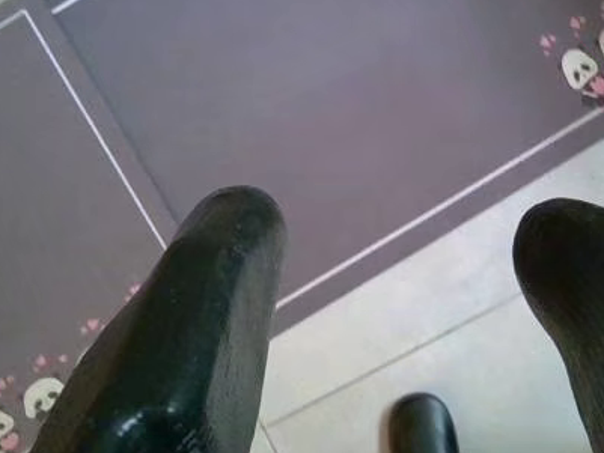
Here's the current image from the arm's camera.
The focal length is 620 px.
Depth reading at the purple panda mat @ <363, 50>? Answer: around 0.655m
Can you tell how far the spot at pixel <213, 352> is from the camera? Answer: around 0.065m
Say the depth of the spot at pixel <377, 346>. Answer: around 0.653m
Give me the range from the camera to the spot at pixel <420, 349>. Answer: around 0.646m
